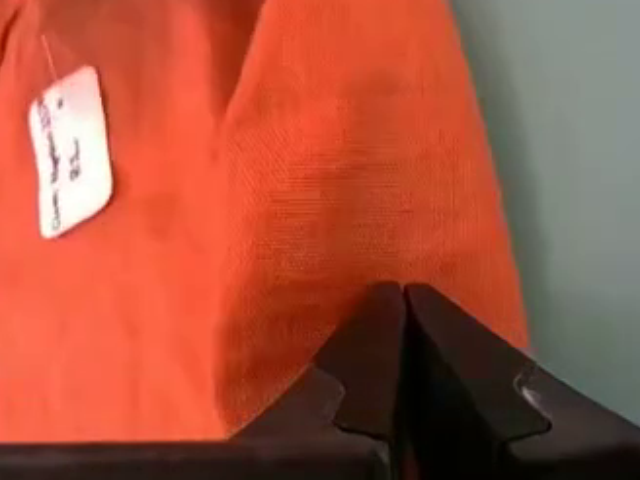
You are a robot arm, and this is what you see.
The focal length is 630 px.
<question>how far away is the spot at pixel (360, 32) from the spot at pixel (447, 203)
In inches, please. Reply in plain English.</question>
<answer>About 1.5 in.</answer>
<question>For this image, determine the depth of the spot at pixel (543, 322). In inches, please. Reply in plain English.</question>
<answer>4.8 in.</answer>
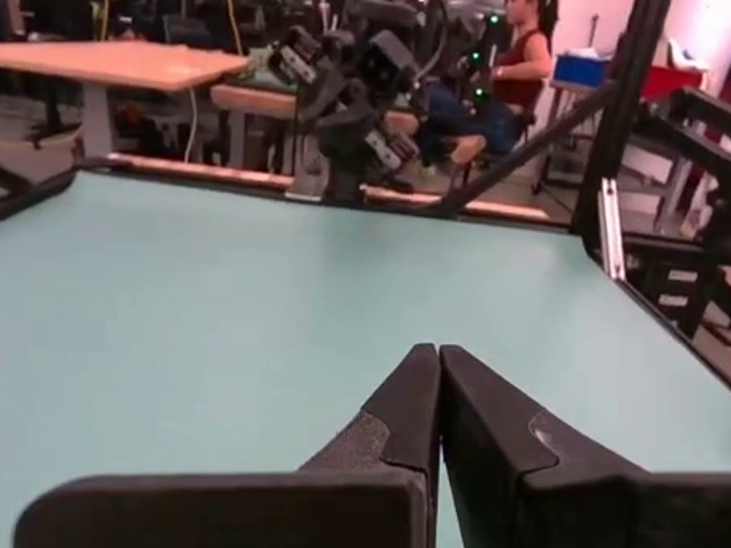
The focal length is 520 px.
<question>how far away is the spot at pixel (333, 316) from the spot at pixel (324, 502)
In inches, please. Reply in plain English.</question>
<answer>About 17.5 in.</answer>
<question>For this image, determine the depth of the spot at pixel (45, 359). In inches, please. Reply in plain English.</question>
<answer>14.5 in.</answer>
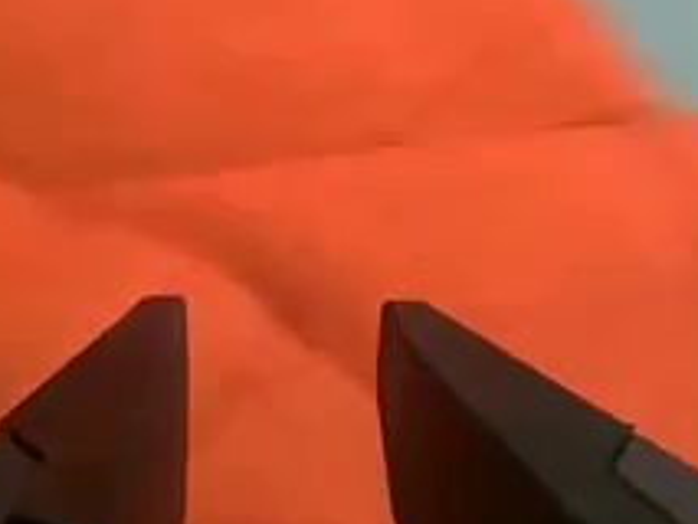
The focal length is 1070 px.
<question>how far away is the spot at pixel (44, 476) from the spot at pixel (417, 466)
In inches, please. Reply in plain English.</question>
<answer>About 1.4 in.</answer>
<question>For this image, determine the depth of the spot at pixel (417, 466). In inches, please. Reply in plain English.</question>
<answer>3.6 in.</answer>
